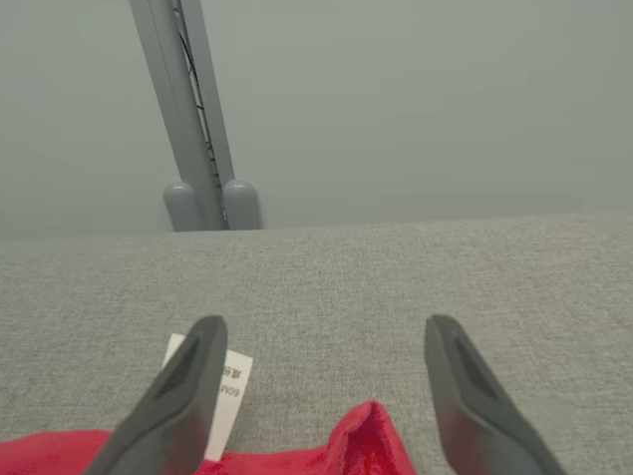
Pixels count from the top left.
> In the actual world, the point at pixel (367, 456) is how far from the surface at (470, 241)? (Unit: cm)
14.6 cm
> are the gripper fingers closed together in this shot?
No, the two fingers are apart with a clear gap between them.
> Next, the distance between the surface at (233, 299) and the surface at (249, 352). (Unit: cm)
3.7 cm
> How far does the camera sit from the surface at (282, 154)? (Unit: cm)
55.6 cm
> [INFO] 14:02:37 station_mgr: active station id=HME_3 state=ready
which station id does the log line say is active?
HME_3
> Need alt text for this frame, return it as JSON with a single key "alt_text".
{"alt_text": "Wrist camera view of two blurry dark gripper fingers above a grey textured surface, with crumpled red fabric and a white printed tag at the bottom."}
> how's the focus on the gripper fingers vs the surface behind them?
The fingers are blurry, while the textured surface behind them is noticeably sharper.
> whats closer to the camera the point at pixel (367, 456) or the surface at (94, 24)
The point at pixel (367, 456)
